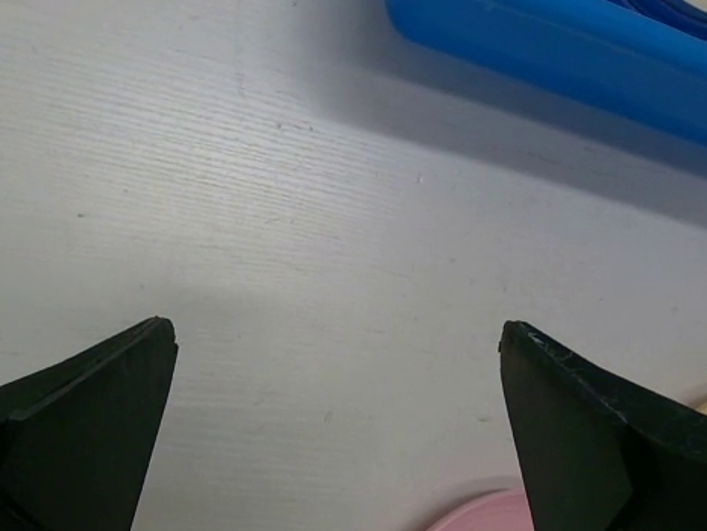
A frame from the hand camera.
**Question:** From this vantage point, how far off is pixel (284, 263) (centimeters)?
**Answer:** 33.7

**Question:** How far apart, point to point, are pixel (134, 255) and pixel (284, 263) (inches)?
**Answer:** 3.2

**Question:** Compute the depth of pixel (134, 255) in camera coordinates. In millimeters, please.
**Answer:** 312

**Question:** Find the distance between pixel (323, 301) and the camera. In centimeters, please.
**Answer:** 34.3

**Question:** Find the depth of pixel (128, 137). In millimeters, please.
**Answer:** 313

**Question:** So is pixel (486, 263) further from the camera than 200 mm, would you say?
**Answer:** yes

